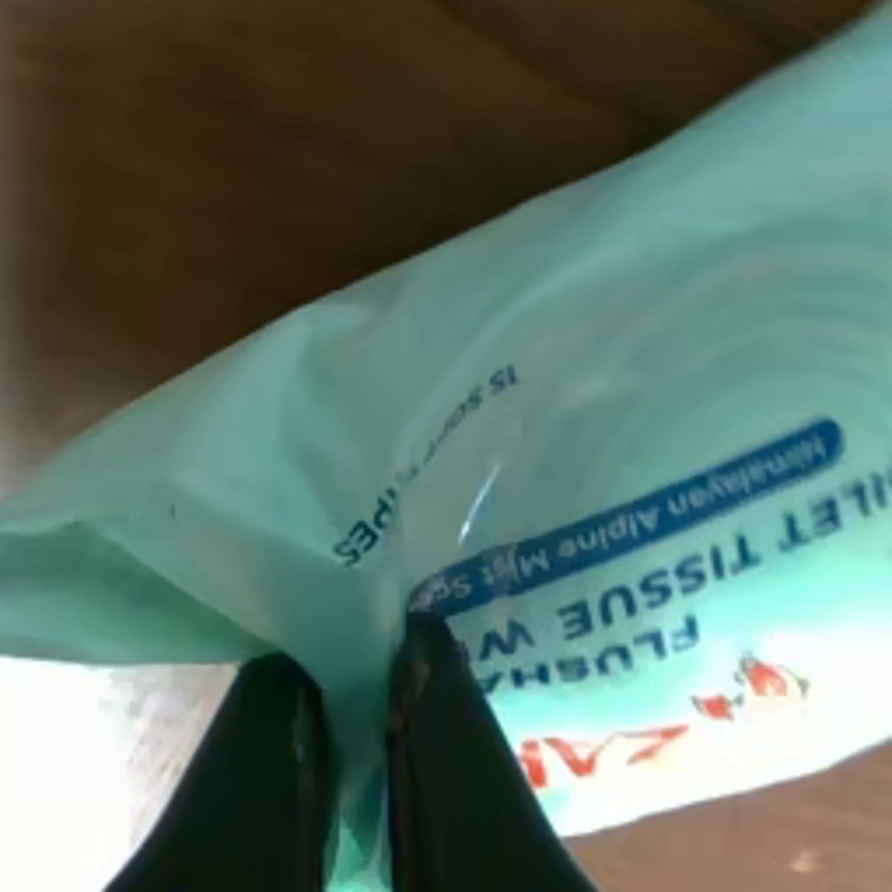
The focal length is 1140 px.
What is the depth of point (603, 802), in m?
0.107
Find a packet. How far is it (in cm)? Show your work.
Pixel: (753, 432)
Edges: (514, 212), (707, 796)
Size in the image = √((707 − 514)² + (796 − 212)²) = 615 px
Real size ≈ 6.1 cm
Distance = focal length × real size ÷ size in the image = 1140 × 6.1 ÷ 615 = 11.3 cm
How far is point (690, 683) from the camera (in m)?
0.104
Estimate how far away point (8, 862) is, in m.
0.127
